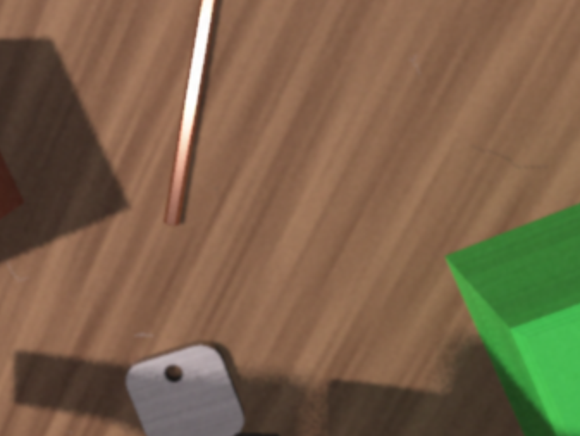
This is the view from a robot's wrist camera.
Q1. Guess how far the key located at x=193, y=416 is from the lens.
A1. approx. 158 mm

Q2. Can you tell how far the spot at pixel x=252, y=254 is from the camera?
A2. approx. 155 mm

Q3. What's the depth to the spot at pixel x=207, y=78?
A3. approx. 146 mm

